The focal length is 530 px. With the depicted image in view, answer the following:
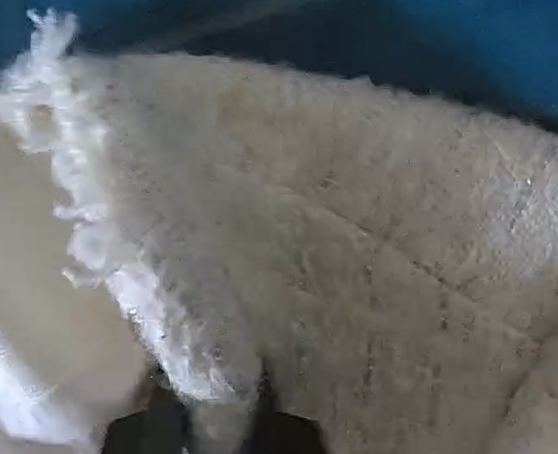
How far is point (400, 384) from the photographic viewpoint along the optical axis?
0.380ft

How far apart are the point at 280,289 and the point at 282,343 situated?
12 millimetres

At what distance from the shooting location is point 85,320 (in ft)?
0.371

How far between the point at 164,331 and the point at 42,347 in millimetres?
35

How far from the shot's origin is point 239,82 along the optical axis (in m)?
0.117

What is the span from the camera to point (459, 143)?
119 mm

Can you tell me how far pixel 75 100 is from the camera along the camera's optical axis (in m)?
0.107

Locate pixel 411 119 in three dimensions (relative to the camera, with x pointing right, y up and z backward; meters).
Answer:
(0.031, 0.025, -0.120)

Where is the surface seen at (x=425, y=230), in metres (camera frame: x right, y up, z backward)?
(0.034, -0.001, -0.118)

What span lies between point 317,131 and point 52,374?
0.270 feet

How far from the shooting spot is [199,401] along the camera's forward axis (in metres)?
0.100

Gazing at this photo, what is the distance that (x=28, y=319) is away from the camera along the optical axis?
0.113 m

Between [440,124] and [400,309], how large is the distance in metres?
0.044

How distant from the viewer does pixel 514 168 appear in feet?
0.380

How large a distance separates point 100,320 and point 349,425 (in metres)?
0.062

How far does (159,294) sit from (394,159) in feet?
0.197

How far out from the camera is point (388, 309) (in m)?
0.117

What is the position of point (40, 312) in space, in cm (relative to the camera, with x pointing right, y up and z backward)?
(-5.5, -2.0, -11.3)
